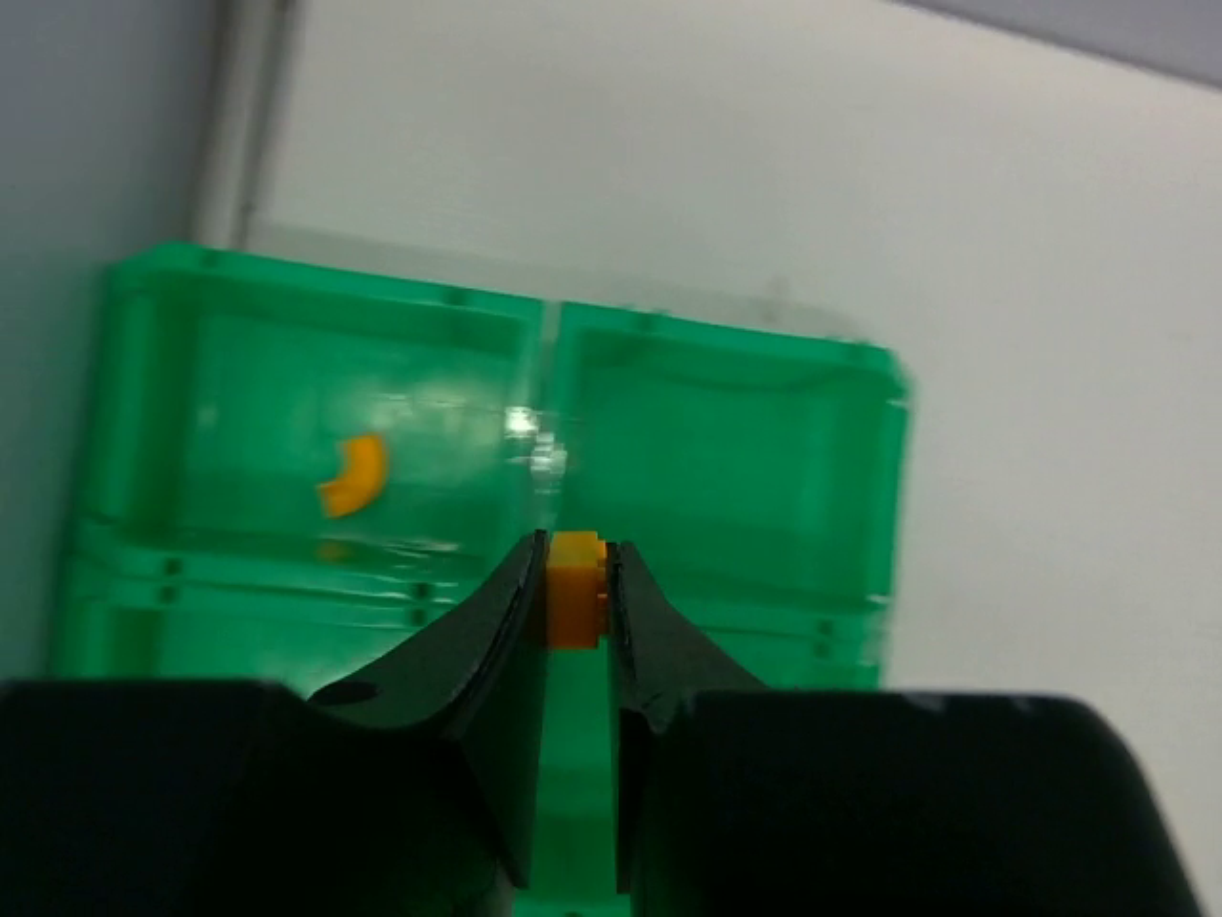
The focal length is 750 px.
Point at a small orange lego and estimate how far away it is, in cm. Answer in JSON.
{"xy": [577, 583], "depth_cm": 13.6}
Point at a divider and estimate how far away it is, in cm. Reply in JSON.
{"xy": [545, 411], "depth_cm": 28.6}
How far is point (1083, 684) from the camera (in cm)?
40.6
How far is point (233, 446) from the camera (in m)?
0.34
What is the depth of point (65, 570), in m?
0.30
